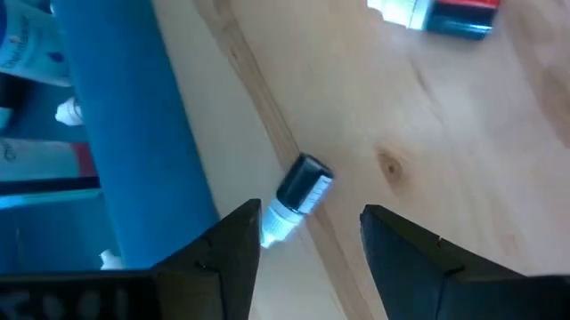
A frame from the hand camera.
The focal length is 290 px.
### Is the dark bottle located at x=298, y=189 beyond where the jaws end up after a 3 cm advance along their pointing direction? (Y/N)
N

